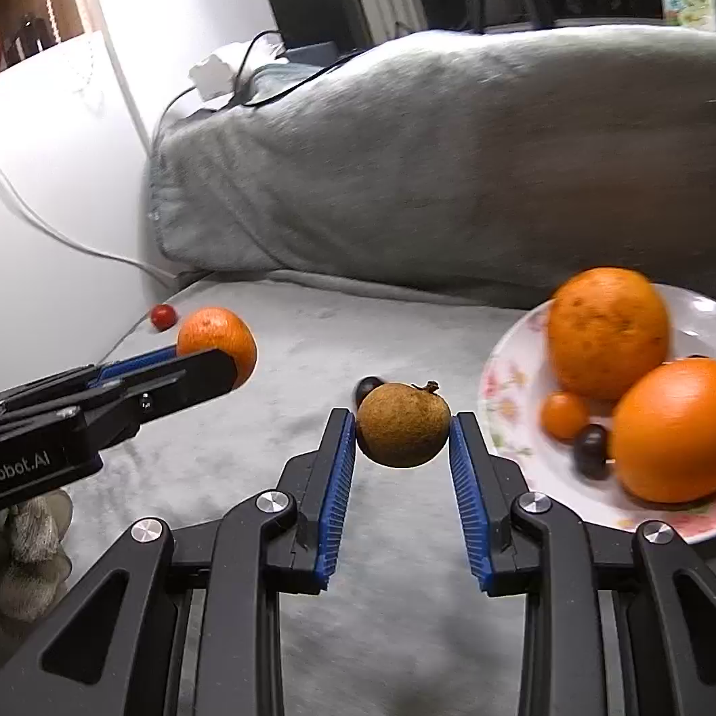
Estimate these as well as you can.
A robot must accept the correct claim about distance to the camera. Which does it accept: the small brown fruit seen at (x=404, y=425) is nearer or the small orange fruit seen at (x=565, y=413) is nearer?
the small brown fruit is nearer

If the small orange fruit seen at (x=565, y=413) stays put and the small brown fruit seen at (x=404, y=425) is nudged so they touch, which way is the small brown fruit seen at (x=404, y=425) nudged, left or right, as the camera sees it?
right

Pushing it toward the image centre, which direction does the small orange fruit seen at (x=565, y=413) go: left or right?
left

Would the small brown fruit seen at (x=404, y=425) need a longer hook than the small orange fruit seen at (x=565, y=413) to pull it in to the camera?
no

